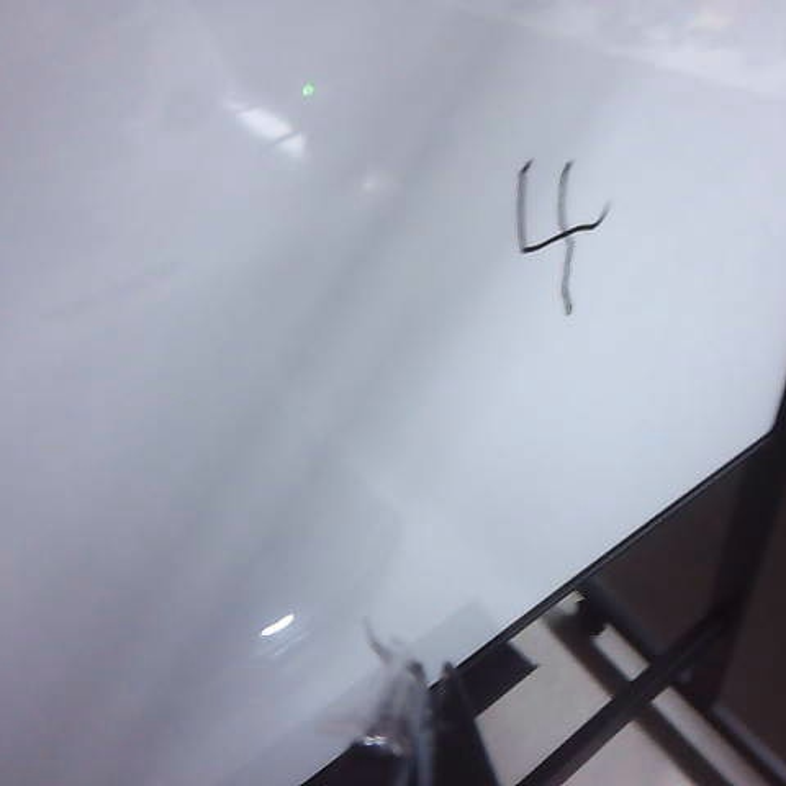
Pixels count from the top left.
- Along the approach direction, how far is the whiteboard at (x=207, y=410) past the fingertips? (in centimetres) Use a full sentence.
- Along where the gripper points, the separation between its tips and the whiteboard at (x=207, y=410) is 18.2 centimetres.
- Quick one: lateral offset from the jaws to the whiteboard at (x=207, y=410)? (in centimetres) Use a full sentence.
- The lateral move that lines the hand up with the whiteboard at (x=207, y=410) is 10.4 centimetres left.
